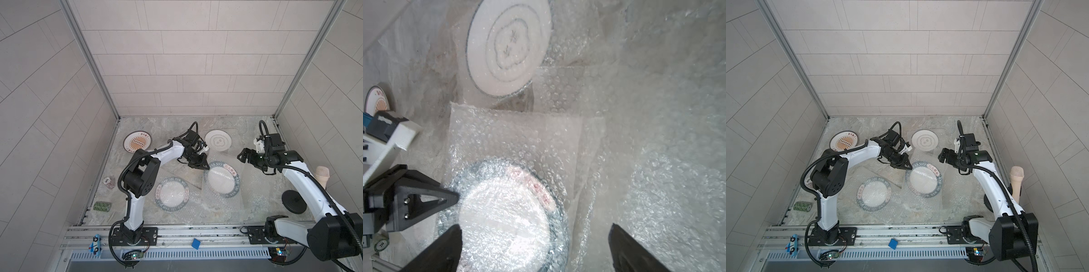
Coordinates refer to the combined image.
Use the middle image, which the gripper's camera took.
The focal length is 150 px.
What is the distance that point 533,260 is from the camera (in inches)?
9.02

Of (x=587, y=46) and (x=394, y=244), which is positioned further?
(x=394, y=244)

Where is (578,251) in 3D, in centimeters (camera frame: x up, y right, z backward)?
(-16.6, 5.2, -23.4)

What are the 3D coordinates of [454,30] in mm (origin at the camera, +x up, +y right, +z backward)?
(225, -208, -341)

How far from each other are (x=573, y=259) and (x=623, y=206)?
0.112 m

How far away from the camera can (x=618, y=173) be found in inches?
8.45

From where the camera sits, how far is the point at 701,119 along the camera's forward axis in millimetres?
182

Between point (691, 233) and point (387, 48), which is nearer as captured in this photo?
point (691, 233)

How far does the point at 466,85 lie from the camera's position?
327mm

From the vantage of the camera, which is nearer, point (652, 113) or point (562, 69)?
point (652, 113)

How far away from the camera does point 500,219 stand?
0.241m

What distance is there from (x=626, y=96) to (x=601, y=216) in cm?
15.8

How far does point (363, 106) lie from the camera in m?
0.555

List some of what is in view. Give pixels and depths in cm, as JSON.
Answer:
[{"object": "grey-ringed plate", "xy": [507, 47], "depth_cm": 28.0}, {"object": "green-rimmed dinner plate", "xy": [505, 218], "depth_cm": 23.9}]

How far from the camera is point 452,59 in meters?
0.345

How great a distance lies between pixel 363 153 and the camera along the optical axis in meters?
0.189

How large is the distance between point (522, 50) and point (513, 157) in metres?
0.174

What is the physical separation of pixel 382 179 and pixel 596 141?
0.305m
